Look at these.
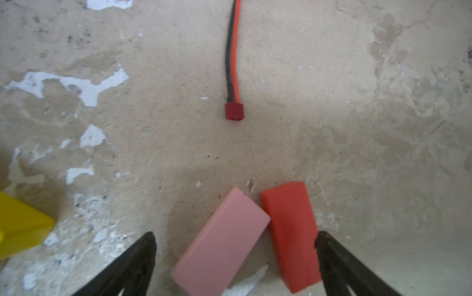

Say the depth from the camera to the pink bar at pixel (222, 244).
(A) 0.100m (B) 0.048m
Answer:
A
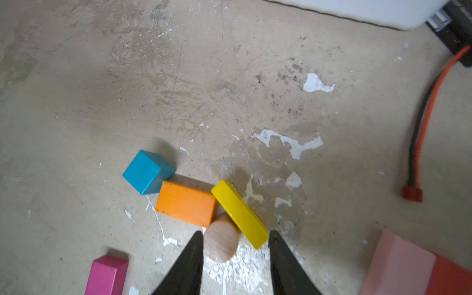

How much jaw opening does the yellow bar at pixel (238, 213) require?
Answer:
0.017m
